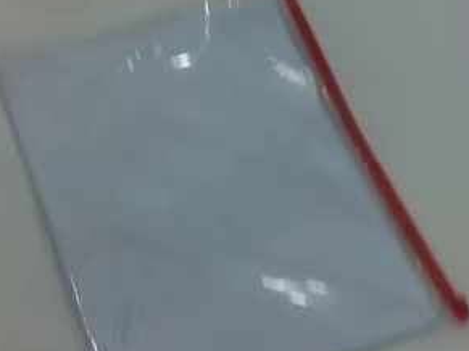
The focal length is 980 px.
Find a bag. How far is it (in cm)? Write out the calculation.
Location: (219, 189)
Edges: (54, 247), (368, 145)
Span in pixels = √((368 - 54)² + (247 - 145)²) = 330 px
Physical span ≈ 22.7 cm
Depth = focal length · physical span / span in pixels = 980 · 22.7 / 330 = 67.4 cm
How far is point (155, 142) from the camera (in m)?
0.680
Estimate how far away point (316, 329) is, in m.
0.603
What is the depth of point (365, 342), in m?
0.600
